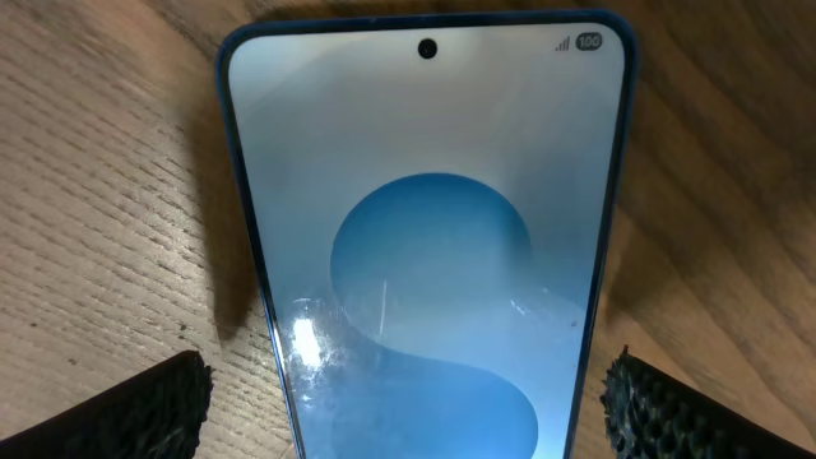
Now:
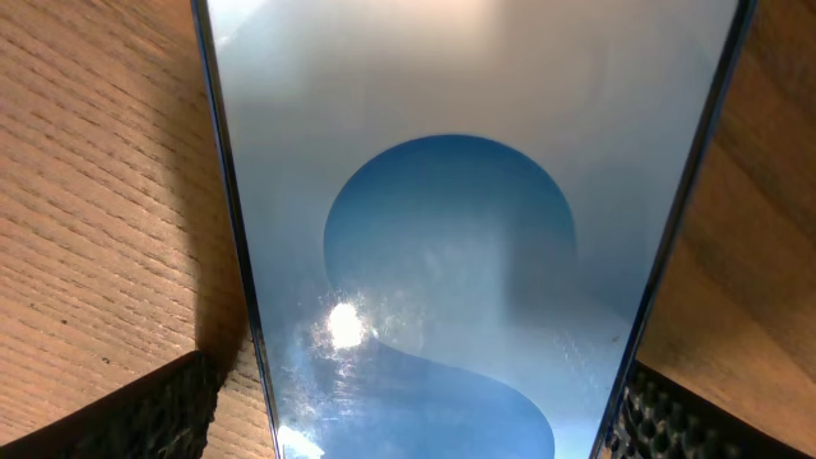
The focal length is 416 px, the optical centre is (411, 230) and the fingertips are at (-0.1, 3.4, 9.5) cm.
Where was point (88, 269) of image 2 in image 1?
[62, 276]
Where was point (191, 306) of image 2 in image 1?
[158, 309]
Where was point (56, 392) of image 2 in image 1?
[18, 393]
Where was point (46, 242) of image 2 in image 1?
[24, 251]
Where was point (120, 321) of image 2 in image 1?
[89, 324]
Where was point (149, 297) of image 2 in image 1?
[119, 302]
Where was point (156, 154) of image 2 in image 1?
[134, 176]
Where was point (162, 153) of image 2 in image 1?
[140, 175]
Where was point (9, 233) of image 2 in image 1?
out of view
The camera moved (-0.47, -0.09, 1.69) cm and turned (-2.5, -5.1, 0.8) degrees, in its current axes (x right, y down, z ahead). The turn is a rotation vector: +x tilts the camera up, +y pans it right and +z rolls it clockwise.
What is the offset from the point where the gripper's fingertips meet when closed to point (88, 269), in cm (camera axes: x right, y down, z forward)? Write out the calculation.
Match in image 1: (62, 276)
Lens distortion: small
Without the rotation = (62, 276) rotated by (2.5, 5.1, -0.8) degrees = (123, 260)
Parallax in x = 123 − 88 = 35 px
Pixels from centre = 123 − 411 = -288 px
Depth = (focal length × move right − pixels from centre × move ahead) / parallax = (416 × (-0.47) − (-288) × 1.69) / 35 = (-195.52 − (-486.72)) / 35 = 291.2 / 35 = 8.3 cm
Right of the camera = (x − centre x) × depth / focal length = (88 − 411) × 8.3 / 416 = -6.4 cm
Down from the camera = (y − centre y) × depth / focal length = (269 − 230) × 8.3 / 416 = 0.8 cm
Offset = (right, down, depth) − fingertips = (-6.4, 0.8, 8.3) − (-0.1, 3.4, 9.5) = (-6.3, -2.6, -1.2) cm
Would the fingertips close on that exact spot? no
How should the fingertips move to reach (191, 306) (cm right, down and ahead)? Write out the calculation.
Match in image 1: (158, 309)
Lens distortion: small, but there's too little parallax to triangulate reliably
Depth by eye ≈ 9.1 cm
Right of the camera = (x − centre x) × depth / focal length = (191 − 411) × 9.1 / 416 = -4.8 cm
Down from the camera = (y − centre y) × depth / focal length = (306 − 230) × 9.1 / 416 = 1.7 cm
Offset = (right, down, depth) − fingertips = (-4.8, 1.7, 9.1) − (-0.1, 3.4, 9.5) = (-4.7, -1.7, -0.4) cm
Would the fingertips close on that exact spot? maybe
